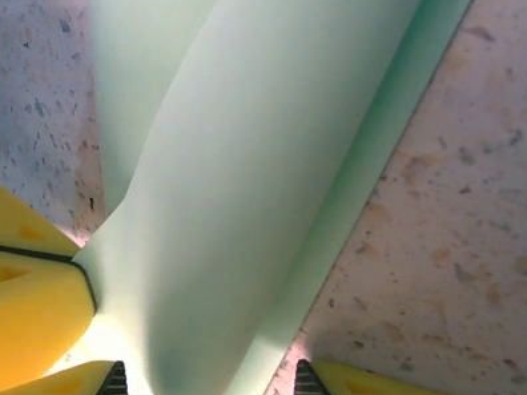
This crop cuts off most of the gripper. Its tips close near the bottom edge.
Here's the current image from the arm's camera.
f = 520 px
Prompt: In gripper-forward terms, how far away is the thin pale mint-green paper sheet at (197, 270) from the tips? Answer in meters.
Response: 0.012 m

Prompt: Need the vertical delta between the gripper's pointing axis and the thin pale mint-green paper sheet at (197, 270) in end-effector coordinates. Answer in meters.
Response: up by 0.017 m

